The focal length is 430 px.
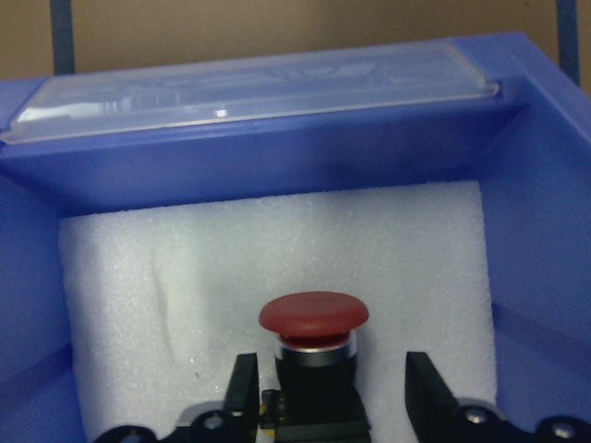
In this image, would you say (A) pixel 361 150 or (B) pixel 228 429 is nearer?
(B) pixel 228 429

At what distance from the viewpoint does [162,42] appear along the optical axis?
7.83 inches

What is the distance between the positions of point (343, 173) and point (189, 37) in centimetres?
10.2

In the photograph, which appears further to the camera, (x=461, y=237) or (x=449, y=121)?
(x=461, y=237)

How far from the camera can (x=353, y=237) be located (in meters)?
0.174

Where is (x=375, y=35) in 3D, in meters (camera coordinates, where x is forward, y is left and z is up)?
(0.201, -0.036, 0.088)

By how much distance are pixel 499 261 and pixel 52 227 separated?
0.176m

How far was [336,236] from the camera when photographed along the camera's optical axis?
174 mm

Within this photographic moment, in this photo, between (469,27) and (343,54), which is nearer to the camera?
(343,54)

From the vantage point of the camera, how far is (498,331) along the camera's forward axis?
0.172 metres

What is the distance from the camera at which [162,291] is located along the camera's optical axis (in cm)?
17.3

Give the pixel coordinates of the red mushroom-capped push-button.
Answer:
(312, 318)

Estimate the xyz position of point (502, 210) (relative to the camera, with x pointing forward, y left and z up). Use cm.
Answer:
(15.8, -7.6, 0.5)

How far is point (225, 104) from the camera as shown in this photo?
0.138 metres

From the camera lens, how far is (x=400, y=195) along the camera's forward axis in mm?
174

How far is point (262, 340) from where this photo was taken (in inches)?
6.84

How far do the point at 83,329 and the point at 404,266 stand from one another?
0.435ft

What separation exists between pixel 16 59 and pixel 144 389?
0.161 metres
